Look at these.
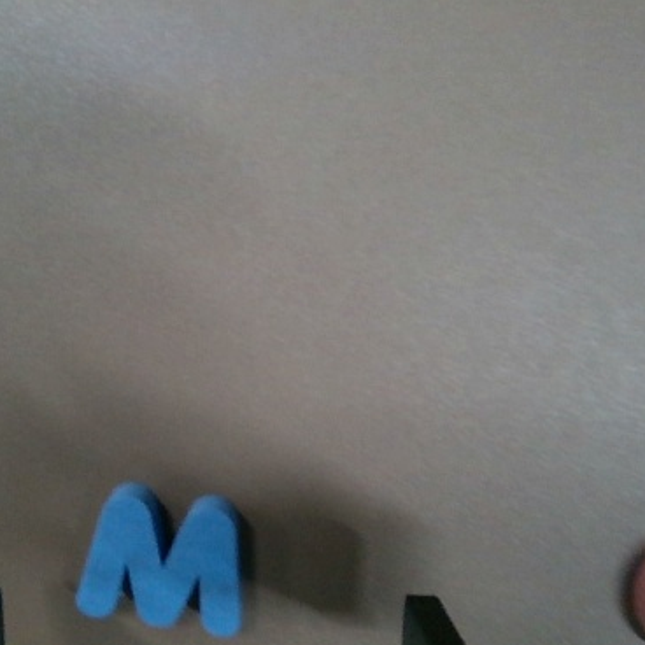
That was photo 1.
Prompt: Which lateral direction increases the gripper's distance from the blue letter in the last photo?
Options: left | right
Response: right

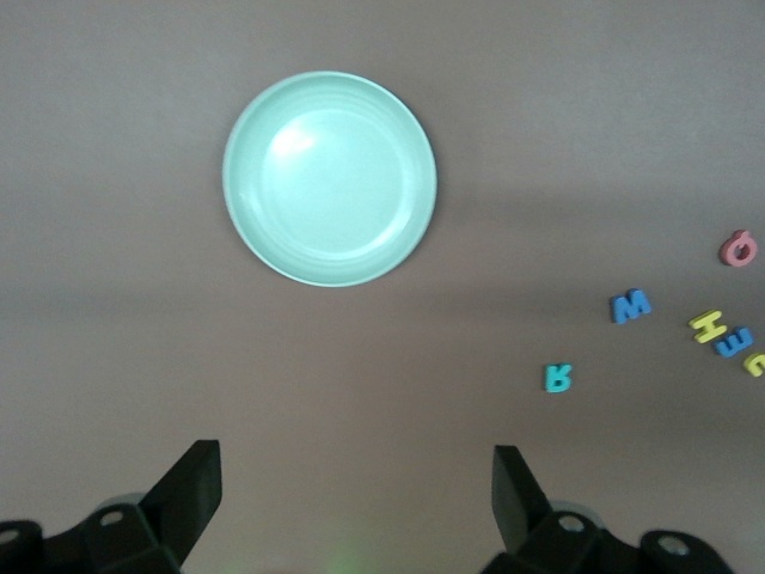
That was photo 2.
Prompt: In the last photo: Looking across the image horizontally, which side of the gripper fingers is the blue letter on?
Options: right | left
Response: right

